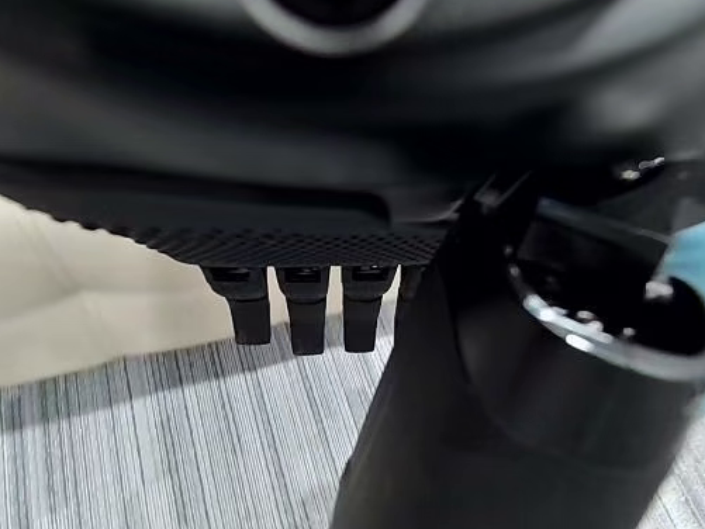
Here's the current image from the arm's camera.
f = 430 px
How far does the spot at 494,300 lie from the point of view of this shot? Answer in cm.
6.1 centimetres

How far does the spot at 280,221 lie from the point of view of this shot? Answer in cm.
7.3 centimetres

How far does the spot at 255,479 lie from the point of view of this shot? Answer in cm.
57.9 centimetres

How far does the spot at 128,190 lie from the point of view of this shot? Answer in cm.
6.5 centimetres

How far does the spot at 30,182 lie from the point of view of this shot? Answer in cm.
6.2 centimetres

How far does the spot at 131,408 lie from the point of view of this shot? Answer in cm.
59.1 centimetres

